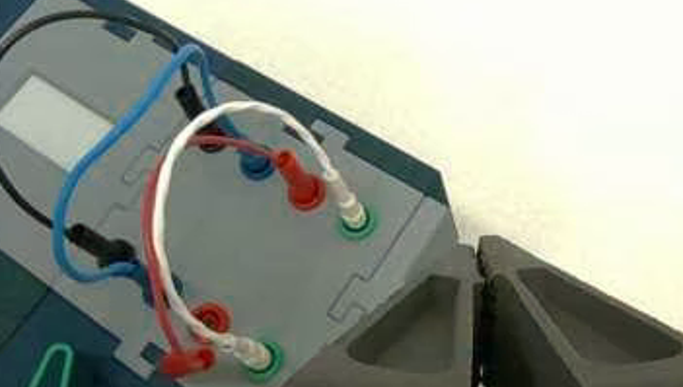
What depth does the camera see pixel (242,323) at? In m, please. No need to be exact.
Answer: 0.30 meters.
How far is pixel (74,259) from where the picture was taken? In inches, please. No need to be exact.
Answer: I'd say 12 inches.
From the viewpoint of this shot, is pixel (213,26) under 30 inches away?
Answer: Yes.
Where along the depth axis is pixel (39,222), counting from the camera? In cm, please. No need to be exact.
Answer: Roughly 32 centimeters.
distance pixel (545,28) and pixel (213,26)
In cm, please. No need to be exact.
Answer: 17 centimeters
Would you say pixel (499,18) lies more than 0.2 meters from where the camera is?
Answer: Yes.
